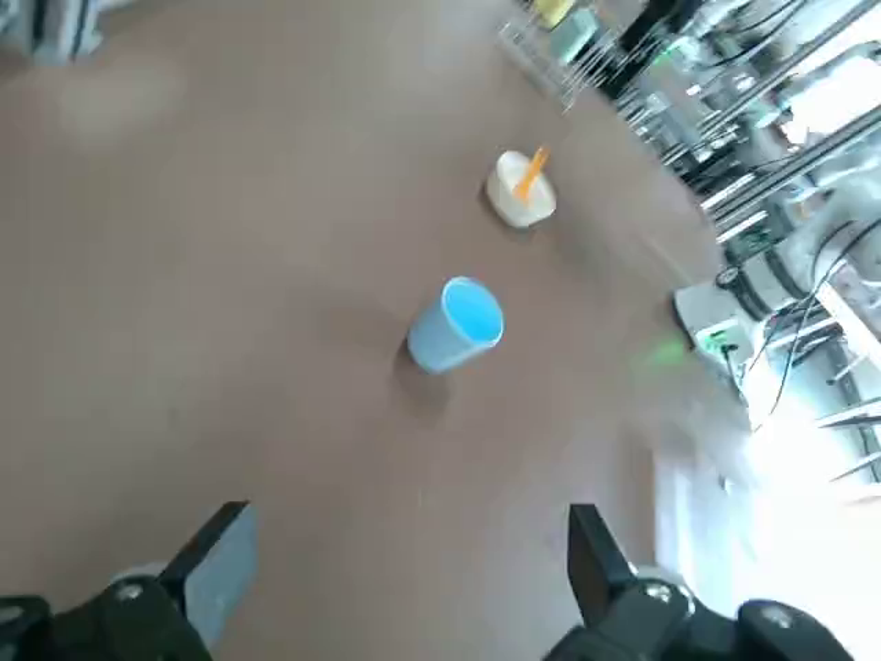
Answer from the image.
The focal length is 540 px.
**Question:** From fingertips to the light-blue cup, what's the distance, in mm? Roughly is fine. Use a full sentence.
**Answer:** The light-blue cup sits 379mm from the gripper's fingertips.

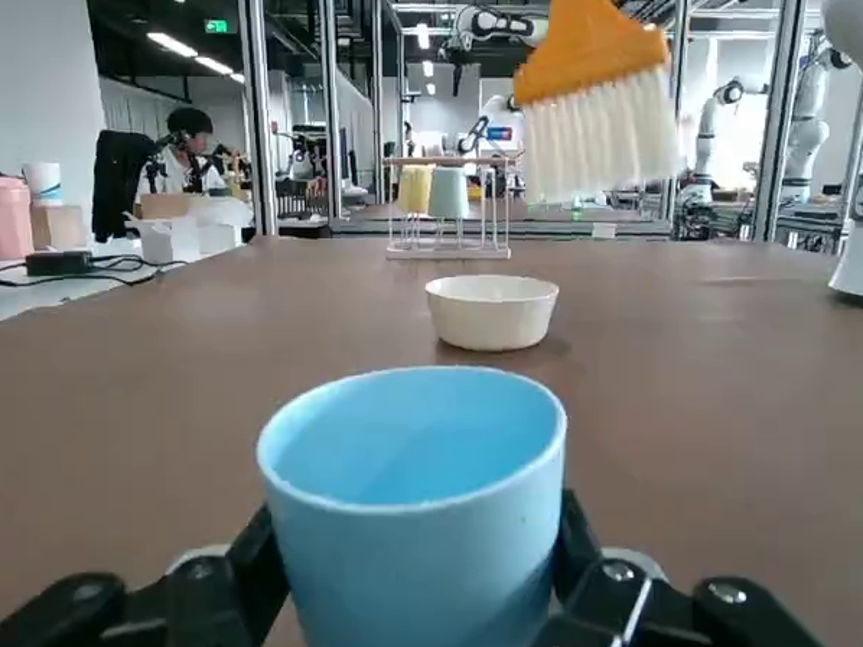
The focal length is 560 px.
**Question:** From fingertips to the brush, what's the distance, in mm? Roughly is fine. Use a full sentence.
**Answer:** The brush sits 270mm from the gripper's fingertips.

